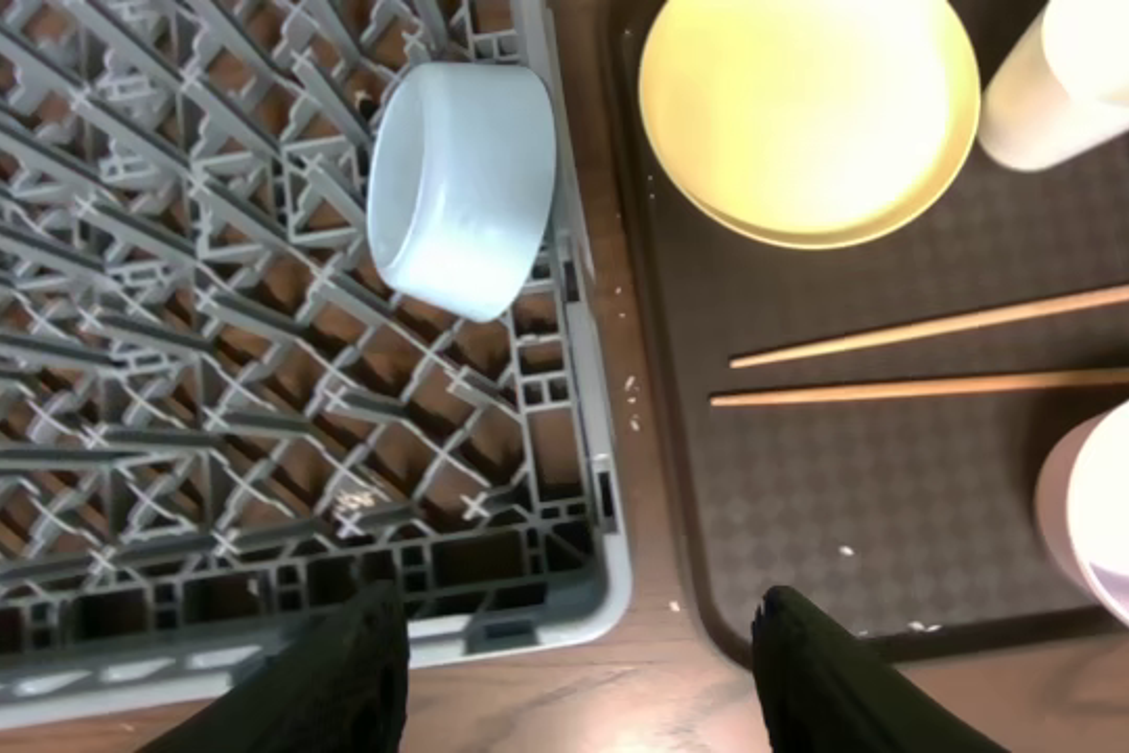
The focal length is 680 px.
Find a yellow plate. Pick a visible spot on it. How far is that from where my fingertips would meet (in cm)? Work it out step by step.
Where the fingertips would meet: pixel (575, 617), depth ≈ 9.5 cm
Yellow plate: pixel (812, 95), depth ≈ 38.6 cm
Forward = object depth − fingertip depth = 38.6 − 9.5 = 29.1 cm
Right of the fingertips ≈ 13.2 cm
Down from the fingertips ≈ -19.5 cm
Straight-line distance = √(forward² + right² + down²) = √(29.1² + 13.2² + (-19.5)²) = 37.4 cm
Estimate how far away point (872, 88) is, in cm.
38.4
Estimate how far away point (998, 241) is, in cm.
37.5
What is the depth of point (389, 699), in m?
0.09
